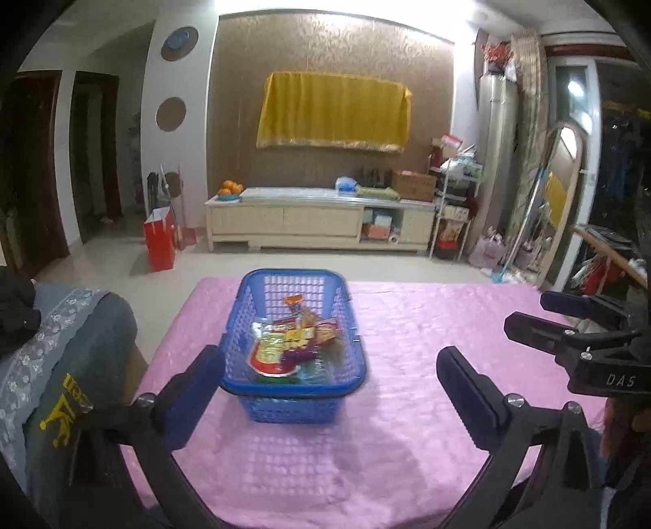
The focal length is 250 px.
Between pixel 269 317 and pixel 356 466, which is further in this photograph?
pixel 269 317

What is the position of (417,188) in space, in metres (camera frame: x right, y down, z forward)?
(0.654, -0.624, 1.708)

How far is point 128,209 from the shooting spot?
2.42 metres

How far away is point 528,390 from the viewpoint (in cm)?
34.2

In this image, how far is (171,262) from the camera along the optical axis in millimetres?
1441

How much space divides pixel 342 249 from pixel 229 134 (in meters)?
1.28

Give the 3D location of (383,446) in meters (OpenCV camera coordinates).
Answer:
(0.075, 0.243, 0.281)

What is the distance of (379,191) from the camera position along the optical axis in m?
1.69

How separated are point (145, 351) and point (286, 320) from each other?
0.88m

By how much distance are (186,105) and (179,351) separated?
6.470ft

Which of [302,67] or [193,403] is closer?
[193,403]

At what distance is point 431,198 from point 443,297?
53.89 inches

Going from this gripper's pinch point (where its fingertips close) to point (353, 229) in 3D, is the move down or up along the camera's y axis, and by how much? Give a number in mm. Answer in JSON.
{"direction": "up", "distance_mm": 338}

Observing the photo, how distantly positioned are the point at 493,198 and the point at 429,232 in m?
0.64

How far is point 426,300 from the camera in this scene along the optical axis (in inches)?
24.03

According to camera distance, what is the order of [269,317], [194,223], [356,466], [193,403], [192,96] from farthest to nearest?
[194,223], [192,96], [269,317], [356,466], [193,403]

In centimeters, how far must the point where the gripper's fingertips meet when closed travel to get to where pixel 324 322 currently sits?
27.7

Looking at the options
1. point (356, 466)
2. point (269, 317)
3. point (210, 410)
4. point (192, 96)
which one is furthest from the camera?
point (192, 96)

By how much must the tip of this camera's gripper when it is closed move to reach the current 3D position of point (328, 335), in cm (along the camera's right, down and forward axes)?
(-0.2, 5.9, 23.2)

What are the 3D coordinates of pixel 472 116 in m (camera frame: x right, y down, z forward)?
(1.270, -1.374, 1.619)

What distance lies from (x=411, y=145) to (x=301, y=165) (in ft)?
2.99

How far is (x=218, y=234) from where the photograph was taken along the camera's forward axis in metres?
1.66

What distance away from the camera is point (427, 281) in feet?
5.13

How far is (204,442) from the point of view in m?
0.26

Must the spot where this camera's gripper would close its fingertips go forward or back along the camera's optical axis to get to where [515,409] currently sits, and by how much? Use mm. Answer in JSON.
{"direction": "back", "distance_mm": 76}

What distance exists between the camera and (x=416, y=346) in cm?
46.5

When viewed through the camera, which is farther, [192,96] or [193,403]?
[192,96]
